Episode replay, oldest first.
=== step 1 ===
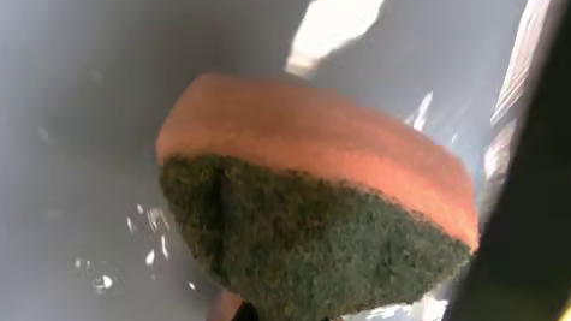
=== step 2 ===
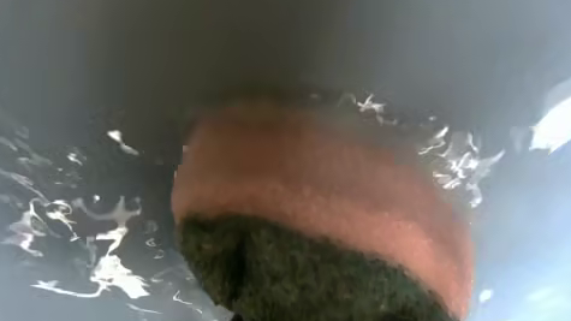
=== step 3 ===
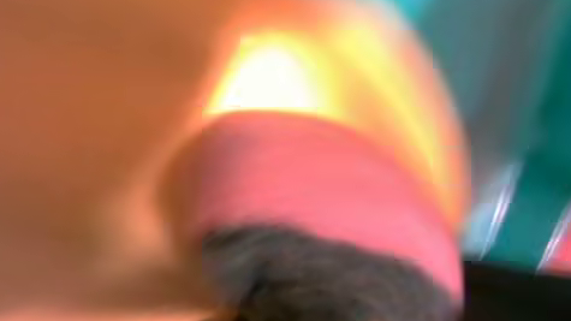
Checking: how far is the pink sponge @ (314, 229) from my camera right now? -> From where the picture was taken, the pink sponge @ (314, 229) is about 74 millimeters away.
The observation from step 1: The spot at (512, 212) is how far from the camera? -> The distance from the camera to the spot at (512, 212) is 117 millimeters.
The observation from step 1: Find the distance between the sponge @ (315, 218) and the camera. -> The depth of the sponge @ (315, 218) is 70 millimeters.
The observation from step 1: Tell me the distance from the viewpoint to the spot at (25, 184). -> The spot at (25, 184) has a depth from the camera of 110 millimeters.
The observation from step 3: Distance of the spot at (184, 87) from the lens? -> Measured from the camera, the spot at (184, 87) is 63 millimeters away.
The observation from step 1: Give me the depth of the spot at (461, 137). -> The depth of the spot at (461, 137) is 109 millimeters.
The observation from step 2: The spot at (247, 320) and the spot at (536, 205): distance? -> A straight line from the spot at (247, 320) to the spot at (536, 205) would be 63 millimeters long.
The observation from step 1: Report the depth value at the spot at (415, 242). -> The spot at (415, 242) is at a depth of 77 millimeters.
